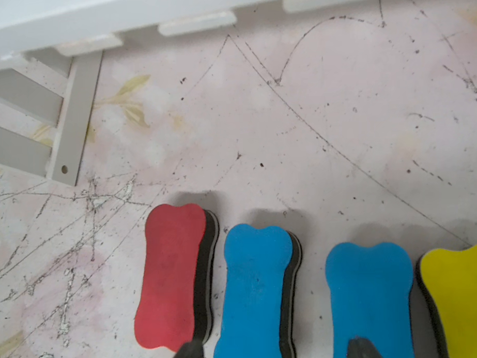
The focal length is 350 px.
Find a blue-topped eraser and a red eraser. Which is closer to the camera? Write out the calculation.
Blue-topped eraser: at (367, 273), depth ≈ 15.9 cm
Red eraser: at (174, 316), depth ≈ 18.2 cm
Compare the depths: 15.9 < 18.2
Closer to the camera: blue-topped eraser
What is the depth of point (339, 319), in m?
0.157
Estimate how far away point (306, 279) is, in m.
0.185
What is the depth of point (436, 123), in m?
0.187
